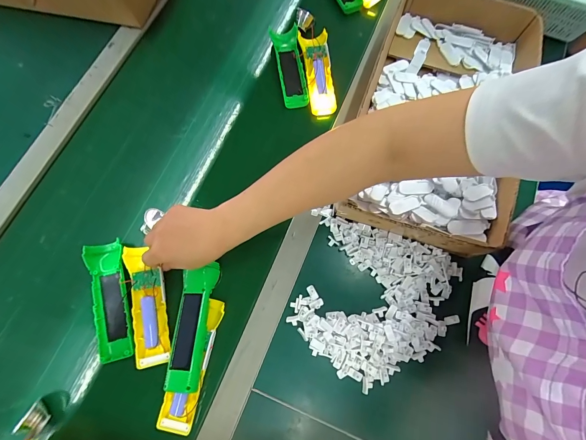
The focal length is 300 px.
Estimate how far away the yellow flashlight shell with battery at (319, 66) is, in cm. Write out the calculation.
Endpoints: (313, 38), (323, 116)
Physical size ~ 13.8 cm
Apparent size = sqrt((323 - 313)**2 + (116 - 38)**2) = 79 px
Depth = focal length * physical size / apparent size = 300 * 13.8 / 79 = 52.4 cm
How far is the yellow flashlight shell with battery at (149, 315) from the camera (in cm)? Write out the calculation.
Endpoints: (139, 246), (155, 365)
Physical size ~ 16.4 cm
Apparent size = sqrt((155 - 139)**2 + (365 - 246)**2) = 120 px
Depth = focal length * physical size / apparent size = 300 * 16.4 / 120 = 41.0 cm
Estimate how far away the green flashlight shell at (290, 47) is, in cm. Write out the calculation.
Endpoints: (284, 33), (300, 108)
Physical size ~ 13.6 cm
Apparent size = sqrt((300 - 284)**2 + (108 - 33)**2) = 77 px
Depth = focal length * physical size / apparent size = 300 * 13.6 / 77 = 53.0 cm
